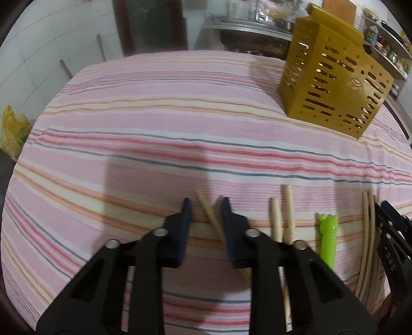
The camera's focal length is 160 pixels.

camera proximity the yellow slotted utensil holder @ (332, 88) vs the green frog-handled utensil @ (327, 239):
The green frog-handled utensil
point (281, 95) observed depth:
20 centimetres
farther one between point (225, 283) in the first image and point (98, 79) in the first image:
Point (98, 79) in the first image
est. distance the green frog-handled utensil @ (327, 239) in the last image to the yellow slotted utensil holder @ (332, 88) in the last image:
16 centimetres
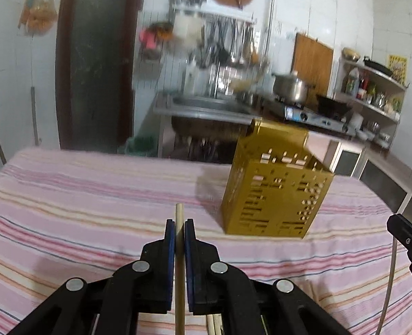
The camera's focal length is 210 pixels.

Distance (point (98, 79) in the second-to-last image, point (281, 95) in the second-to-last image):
34 centimetres
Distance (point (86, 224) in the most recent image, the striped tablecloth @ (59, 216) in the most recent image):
5 centimetres
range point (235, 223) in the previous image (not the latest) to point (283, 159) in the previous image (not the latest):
9 centimetres
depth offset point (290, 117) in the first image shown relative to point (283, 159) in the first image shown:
3 centimetres
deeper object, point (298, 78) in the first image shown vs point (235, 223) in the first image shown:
Point (298, 78) in the first image shown
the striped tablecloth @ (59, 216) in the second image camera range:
26 centimetres
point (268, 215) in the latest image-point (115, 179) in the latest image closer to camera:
Point (268, 215) in the latest image
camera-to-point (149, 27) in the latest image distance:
116 centimetres
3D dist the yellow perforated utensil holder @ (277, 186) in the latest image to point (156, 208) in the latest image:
19 centimetres
